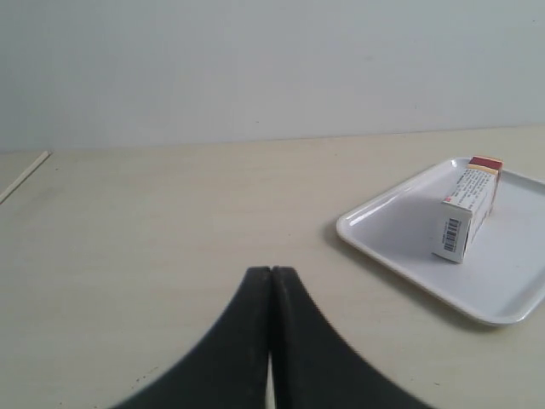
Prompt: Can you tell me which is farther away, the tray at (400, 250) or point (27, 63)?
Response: Point (27, 63)

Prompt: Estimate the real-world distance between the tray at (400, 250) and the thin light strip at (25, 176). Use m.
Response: 0.546 meters

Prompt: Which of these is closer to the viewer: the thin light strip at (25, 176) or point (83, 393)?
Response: Point (83, 393)

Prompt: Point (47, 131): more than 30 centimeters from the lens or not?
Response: Yes

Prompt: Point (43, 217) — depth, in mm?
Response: 530 millimeters

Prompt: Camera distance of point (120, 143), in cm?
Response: 69.2 centimeters

